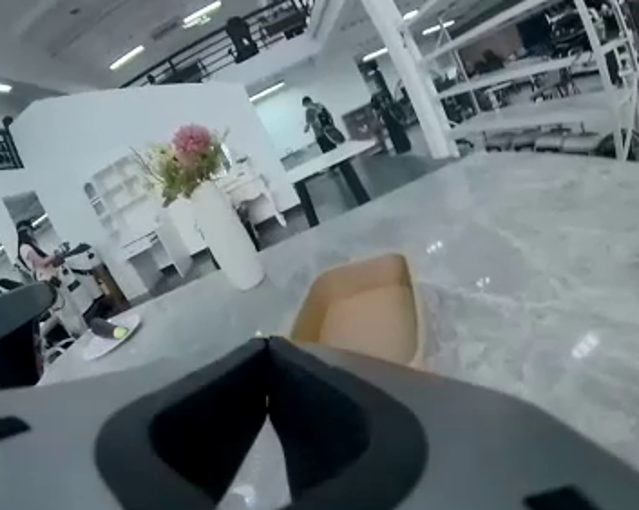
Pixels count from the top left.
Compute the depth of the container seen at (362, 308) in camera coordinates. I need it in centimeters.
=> 30 cm
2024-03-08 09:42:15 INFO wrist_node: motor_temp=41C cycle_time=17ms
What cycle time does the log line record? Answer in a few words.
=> 17 ms
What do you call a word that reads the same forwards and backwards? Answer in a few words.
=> A palindrome
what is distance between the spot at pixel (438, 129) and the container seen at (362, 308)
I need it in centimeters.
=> 305 cm
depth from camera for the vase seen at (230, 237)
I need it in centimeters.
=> 43 cm
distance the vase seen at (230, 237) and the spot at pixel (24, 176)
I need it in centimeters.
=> 491 cm
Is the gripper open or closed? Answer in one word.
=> Closed
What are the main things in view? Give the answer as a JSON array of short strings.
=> ["flowers", "vase", "tray", "plate", "table", "people", "shelves", "ceiling lights", "gripper"]
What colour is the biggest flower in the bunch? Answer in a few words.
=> Pink
